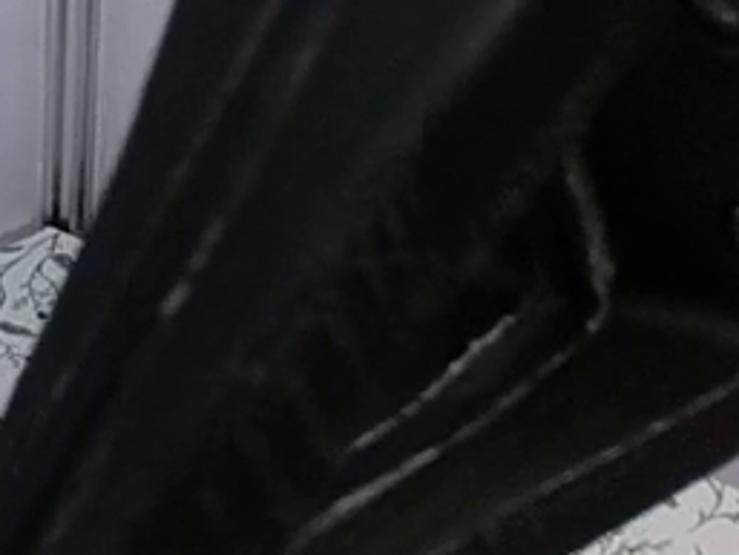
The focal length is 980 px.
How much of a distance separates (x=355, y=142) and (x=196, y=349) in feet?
0.042

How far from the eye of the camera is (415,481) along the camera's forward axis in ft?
0.213

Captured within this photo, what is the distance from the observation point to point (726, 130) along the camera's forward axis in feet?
0.215

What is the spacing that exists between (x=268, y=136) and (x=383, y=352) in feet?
0.043

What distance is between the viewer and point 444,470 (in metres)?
0.066

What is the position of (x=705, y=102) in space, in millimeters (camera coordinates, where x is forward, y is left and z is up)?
(65, -24, 11)

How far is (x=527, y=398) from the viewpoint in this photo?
72 millimetres

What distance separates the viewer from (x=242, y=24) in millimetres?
58

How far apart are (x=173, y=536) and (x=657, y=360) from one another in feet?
0.139

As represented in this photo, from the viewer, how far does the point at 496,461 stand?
0.066 m

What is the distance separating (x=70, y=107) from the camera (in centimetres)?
72.9

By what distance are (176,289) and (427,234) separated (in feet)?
0.044

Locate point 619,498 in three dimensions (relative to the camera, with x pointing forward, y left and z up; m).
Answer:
(0.068, -0.018, -0.016)

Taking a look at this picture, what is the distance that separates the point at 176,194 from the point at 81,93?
0.720 meters

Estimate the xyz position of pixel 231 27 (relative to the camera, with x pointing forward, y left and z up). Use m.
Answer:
(0.058, 0.008, 0.015)

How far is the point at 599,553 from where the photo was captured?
495 millimetres

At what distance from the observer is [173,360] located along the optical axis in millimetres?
49
